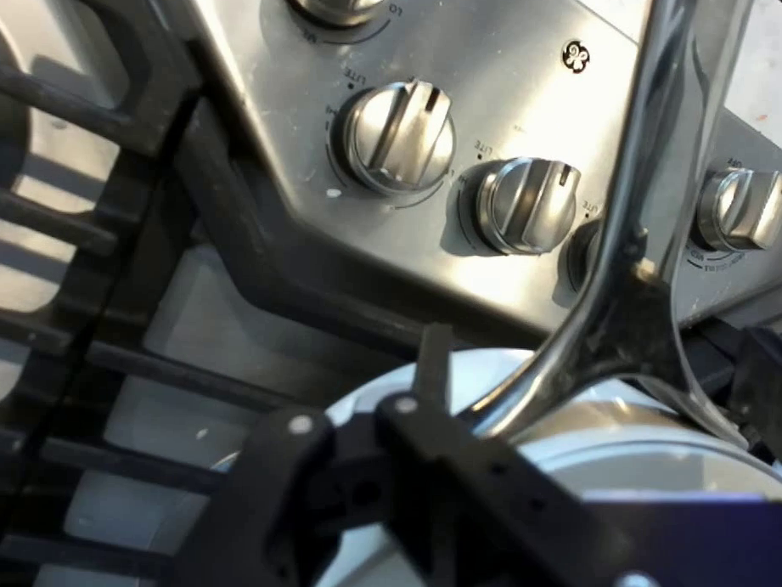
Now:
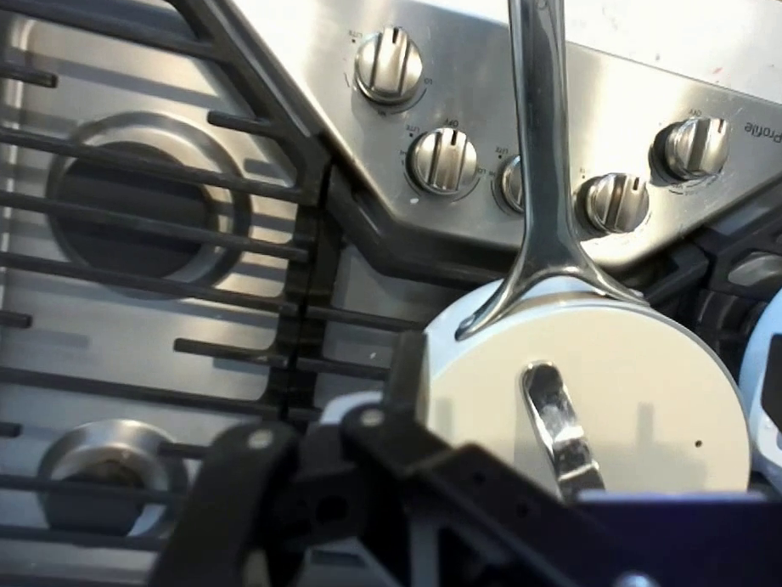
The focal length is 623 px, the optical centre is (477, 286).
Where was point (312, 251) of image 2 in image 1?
[129, 238]
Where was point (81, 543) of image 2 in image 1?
out of view
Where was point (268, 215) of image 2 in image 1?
[59, 160]
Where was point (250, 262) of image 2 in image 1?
[2, 239]
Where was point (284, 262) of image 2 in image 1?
[68, 250]
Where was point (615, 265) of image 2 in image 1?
hidden
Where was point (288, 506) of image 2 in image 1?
on the gripper
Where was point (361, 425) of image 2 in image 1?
on the gripper
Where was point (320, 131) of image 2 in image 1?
[193, 34]
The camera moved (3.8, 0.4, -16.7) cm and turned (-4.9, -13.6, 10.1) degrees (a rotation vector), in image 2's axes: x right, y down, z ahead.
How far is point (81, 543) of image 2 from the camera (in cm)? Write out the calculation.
Match in image 1: out of view, so can't triangulate
Depth by eye ≈ 41.9 cm
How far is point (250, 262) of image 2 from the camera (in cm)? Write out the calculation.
Match in image 1: (2, 239)
Lens distortion: small
Without the rotation = (2, 239) rotated by (4.9, 13.6, -10.1) degrees = (196, 257)
Shift in x = 196 - 250 = -54 px
Pixels from centre = 196 - 477 = -281 px
Depth = (focal length · move right - pixels from centre · move ahead) / shift = (623 · 3.8 - (-281) · (-16.7)) / (-54) = (2367.4 - 4692.7) / (-54) = -2325.3 / (-54) = 43.1 cm
